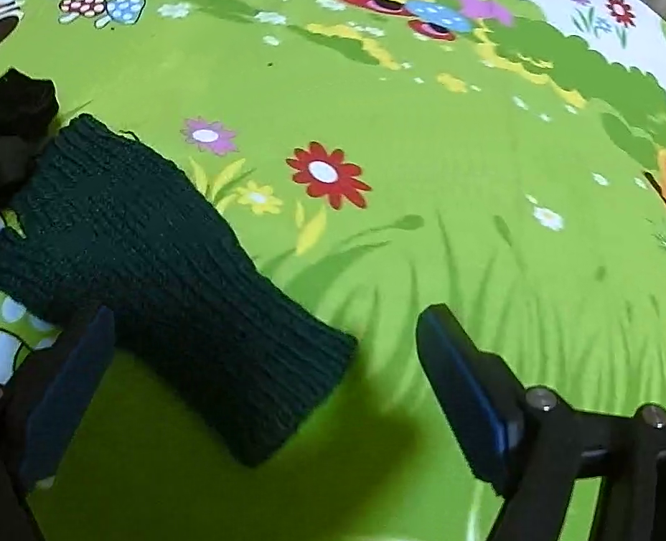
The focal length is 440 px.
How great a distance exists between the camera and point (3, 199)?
145 mm

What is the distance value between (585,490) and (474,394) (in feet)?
0.451

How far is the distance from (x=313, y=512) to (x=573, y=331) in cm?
14.5

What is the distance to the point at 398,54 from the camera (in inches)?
10.16

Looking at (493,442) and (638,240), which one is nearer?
(493,442)

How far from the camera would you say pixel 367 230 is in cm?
19.1

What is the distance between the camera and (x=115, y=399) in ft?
0.444

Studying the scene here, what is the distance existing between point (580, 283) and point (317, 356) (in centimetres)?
14.9

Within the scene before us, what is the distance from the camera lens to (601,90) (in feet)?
1.042

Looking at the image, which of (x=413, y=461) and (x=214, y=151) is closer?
(x=413, y=461)

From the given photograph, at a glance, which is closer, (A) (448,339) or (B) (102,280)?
(A) (448,339)

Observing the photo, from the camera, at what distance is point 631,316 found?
8.28 inches

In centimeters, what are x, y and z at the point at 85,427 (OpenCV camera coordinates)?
(-8.1, 5.8, 12.8)

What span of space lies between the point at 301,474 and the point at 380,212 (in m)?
0.116

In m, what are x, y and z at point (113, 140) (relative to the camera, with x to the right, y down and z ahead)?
(-0.093, -0.053, 0.165)

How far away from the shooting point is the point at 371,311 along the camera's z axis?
17.5cm

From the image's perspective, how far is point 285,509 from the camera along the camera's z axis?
13.6cm
